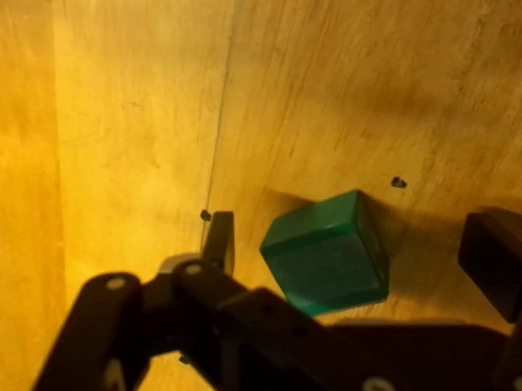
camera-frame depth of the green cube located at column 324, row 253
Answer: 0.15 m
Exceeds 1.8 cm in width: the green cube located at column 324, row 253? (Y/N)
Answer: Y
